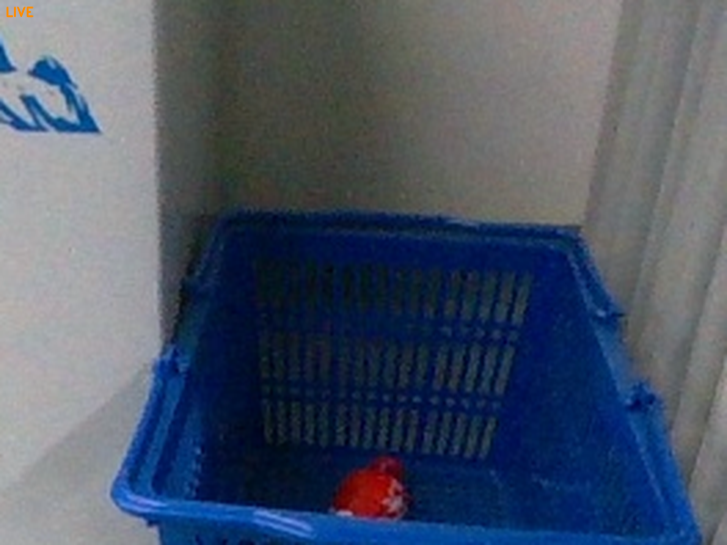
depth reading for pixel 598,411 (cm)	77.2
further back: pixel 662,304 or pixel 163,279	pixel 662,304
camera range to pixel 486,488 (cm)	102.0
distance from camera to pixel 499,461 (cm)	104.5
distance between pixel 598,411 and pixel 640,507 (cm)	11.1
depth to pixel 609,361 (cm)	76.5
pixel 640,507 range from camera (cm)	67.1
